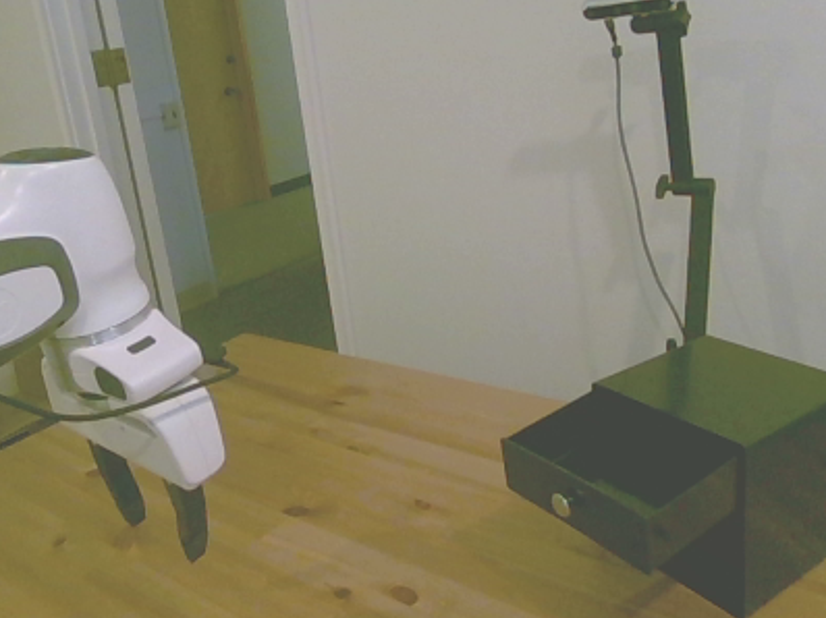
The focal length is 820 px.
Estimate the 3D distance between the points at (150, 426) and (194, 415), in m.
0.041
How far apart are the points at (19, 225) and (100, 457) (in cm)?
25.9
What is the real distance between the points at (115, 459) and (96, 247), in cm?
22.6
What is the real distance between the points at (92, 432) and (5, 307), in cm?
19.8
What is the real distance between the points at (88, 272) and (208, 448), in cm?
15.6
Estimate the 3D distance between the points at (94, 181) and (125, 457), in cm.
27.0
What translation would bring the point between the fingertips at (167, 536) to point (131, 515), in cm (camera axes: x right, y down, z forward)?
-3.6, -1.2, 1.9
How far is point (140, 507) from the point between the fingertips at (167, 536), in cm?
4.2
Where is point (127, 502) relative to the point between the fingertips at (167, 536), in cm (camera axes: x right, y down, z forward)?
-3.8, -2.4, 1.4
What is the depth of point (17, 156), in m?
0.567
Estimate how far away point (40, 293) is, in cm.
54.0
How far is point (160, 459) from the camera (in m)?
0.617
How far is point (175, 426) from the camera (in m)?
0.588
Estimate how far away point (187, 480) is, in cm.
60.2
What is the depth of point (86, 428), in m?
0.691
